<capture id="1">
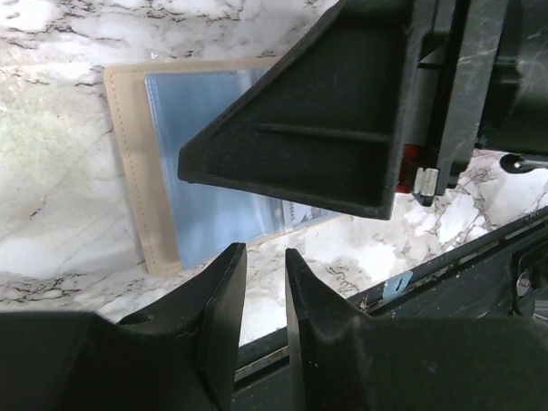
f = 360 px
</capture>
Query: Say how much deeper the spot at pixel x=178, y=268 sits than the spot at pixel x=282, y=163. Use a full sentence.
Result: The distance from the camera to the spot at pixel x=178, y=268 minus the distance to the spot at pixel x=282, y=163 comes out to 6.9 centimeters.
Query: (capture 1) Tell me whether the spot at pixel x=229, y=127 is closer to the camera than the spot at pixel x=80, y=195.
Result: yes
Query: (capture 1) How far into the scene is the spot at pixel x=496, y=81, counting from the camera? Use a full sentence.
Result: From the look of it, the spot at pixel x=496, y=81 is 11.3 centimeters from the camera.
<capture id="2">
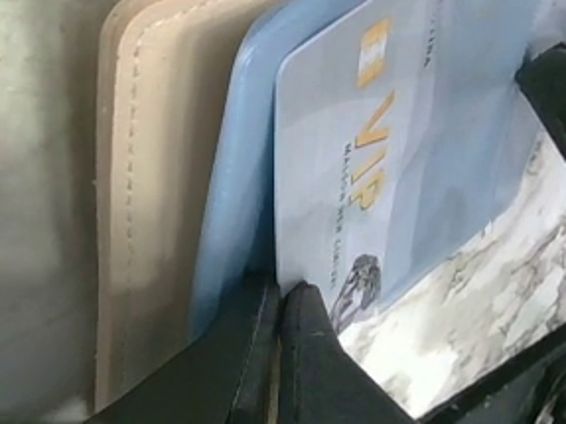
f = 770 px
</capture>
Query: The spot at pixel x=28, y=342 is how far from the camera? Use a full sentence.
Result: From where the picture was taken, the spot at pixel x=28, y=342 is about 11.7 centimeters away.
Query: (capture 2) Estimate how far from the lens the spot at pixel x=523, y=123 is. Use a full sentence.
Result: The z-distance from the camera to the spot at pixel x=523, y=123 is 21.3 centimeters.
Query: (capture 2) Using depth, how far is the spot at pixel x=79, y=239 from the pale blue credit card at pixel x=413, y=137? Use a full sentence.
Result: The direct distance between the spot at pixel x=79, y=239 and the pale blue credit card at pixel x=413, y=137 works out to 7.6 centimeters.
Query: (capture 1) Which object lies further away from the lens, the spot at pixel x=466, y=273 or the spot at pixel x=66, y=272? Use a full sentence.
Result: Comparing the spot at pixel x=66, y=272 and the spot at pixel x=466, y=273, the more distant object is the spot at pixel x=466, y=273.
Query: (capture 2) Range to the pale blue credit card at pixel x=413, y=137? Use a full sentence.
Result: The pale blue credit card at pixel x=413, y=137 sits 16.1 centimeters from the camera.
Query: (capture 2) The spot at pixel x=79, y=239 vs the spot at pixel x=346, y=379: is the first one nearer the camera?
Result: no
